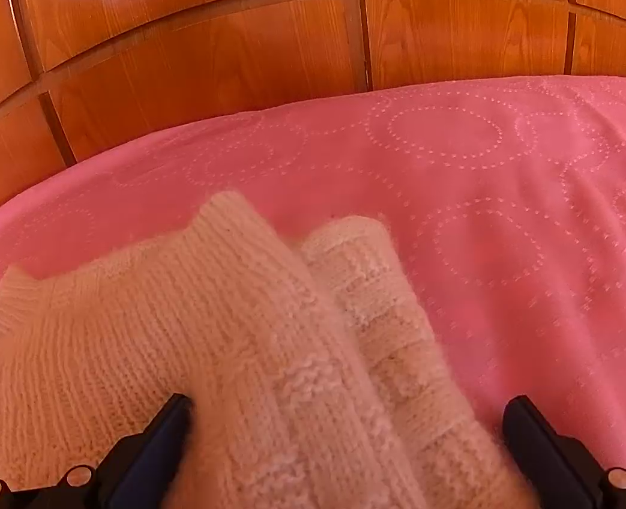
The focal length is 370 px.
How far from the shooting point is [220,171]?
10.09 inches

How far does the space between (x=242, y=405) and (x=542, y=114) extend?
339 millimetres

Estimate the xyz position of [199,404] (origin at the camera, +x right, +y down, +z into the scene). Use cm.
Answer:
(-3.4, 4.3, 10.0)

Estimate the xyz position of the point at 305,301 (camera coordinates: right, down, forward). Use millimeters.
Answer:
(-2, 14, 116)

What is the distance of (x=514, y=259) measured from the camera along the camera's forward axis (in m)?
0.15

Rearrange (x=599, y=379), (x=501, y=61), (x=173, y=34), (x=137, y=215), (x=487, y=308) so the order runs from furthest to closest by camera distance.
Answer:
1. (x=501, y=61)
2. (x=173, y=34)
3. (x=137, y=215)
4. (x=487, y=308)
5. (x=599, y=379)

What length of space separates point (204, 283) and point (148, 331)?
0.03 m

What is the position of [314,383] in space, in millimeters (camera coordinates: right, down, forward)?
(0, 34, 94)

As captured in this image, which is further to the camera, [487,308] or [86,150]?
[86,150]

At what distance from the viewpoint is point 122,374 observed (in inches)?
4.55

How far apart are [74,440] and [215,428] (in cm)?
6.1

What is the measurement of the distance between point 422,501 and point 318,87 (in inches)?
17.24

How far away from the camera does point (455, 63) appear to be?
433 mm

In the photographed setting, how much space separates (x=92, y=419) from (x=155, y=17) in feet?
1.30

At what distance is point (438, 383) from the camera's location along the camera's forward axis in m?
0.10

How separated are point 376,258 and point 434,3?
1.396 ft

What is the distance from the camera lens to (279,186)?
224mm

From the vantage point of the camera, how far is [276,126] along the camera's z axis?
306mm

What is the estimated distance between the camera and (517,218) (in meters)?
0.17

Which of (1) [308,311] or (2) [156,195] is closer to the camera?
(1) [308,311]

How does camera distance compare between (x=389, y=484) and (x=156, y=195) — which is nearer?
(x=389, y=484)

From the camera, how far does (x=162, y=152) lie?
0.32 m

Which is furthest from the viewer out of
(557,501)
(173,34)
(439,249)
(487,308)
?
(173,34)
